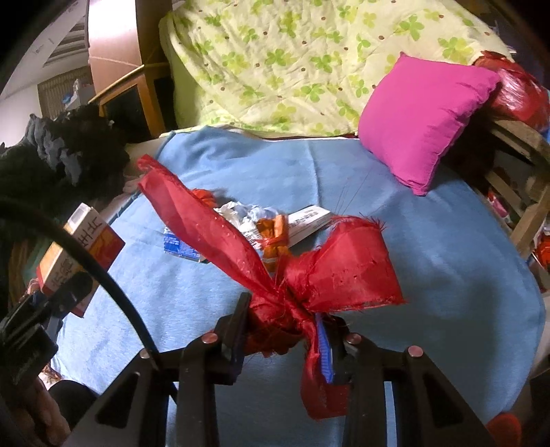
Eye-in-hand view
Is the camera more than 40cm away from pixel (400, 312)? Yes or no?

No

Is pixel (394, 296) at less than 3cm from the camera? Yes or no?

No

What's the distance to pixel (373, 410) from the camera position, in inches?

I'd estimate 1.6in.

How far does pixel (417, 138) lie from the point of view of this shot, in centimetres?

Estimated at 32.7cm.

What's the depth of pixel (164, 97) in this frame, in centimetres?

About 75.3cm from the camera.

